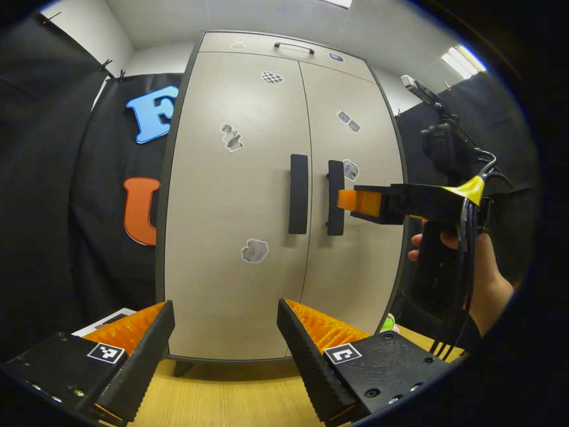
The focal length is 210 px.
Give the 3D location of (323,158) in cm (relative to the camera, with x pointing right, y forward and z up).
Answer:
(7.5, 36.1, 10.9)

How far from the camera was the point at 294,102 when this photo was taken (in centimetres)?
35.8

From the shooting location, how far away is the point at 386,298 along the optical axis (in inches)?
15.63

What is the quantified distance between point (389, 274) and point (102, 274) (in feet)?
2.969

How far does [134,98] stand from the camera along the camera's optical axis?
62.3 cm

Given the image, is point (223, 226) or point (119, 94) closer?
point (223, 226)

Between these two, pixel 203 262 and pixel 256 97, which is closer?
pixel 203 262

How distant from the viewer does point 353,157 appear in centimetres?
37.7

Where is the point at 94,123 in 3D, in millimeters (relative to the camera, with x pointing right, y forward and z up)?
(-763, 524, 455)

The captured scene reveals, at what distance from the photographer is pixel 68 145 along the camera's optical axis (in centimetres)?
40.1

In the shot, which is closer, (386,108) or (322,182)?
(322,182)

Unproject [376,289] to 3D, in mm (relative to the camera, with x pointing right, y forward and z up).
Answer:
(206, 388, -177)

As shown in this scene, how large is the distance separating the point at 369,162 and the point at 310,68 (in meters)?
0.282

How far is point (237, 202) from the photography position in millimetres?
320

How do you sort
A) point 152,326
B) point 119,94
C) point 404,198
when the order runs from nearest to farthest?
point 152,326 < point 404,198 < point 119,94

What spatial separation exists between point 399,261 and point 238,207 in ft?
1.198

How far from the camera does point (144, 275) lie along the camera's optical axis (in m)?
0.602

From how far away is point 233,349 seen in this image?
0.310 metres

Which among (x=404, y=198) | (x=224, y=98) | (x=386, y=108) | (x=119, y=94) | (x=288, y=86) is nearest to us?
(x=404, y=198)

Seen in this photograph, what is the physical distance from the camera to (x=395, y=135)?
415mm

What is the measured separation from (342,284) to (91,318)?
2.996 ft

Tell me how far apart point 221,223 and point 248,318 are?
0.196 meters

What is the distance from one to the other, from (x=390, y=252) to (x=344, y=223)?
14.2cm
